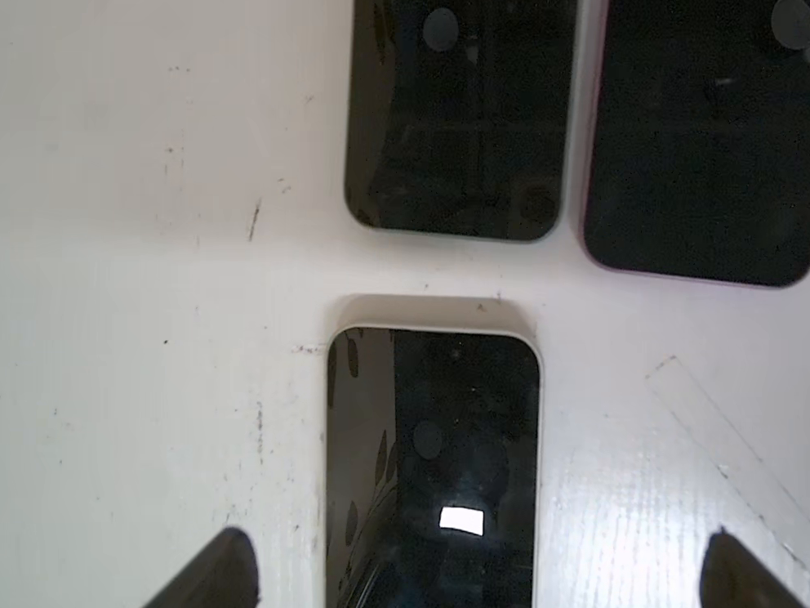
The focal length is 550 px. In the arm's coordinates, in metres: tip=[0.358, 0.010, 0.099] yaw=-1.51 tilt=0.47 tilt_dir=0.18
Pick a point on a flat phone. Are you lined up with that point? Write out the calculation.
Flat phone: at (433, 419)
Going straight down, the gripper lands at: (494, 418)
Error right in the picture ≈ -0.020 m
Error up in the picture ≈ -0.001 m
Picture right, in the arm's axes = (cos(yaw), sin(yaw)) = (cos(-1.51), sin(-1.51)) = (0.061, -0.998)
Picture up, in the arm's axes = (-sin(yaw), cos(yaw)) = (0.998, 0.061)
Move = error right × picture right + error up × picture up = -0.020 × (0.061, -0.998) + (-0.001) × (0.998, 0.061) = (-0.002, 0.020) m
Target = tip + move = (0.358, 0.010) + (-0.002, 0.020) = (0.356, 0.030) m
Distance to move = √((-0.002)² + 0.020²) = 0.02010 m
Lined up (within 0.02 m)? 0.02010 ≥ 0.02, so no
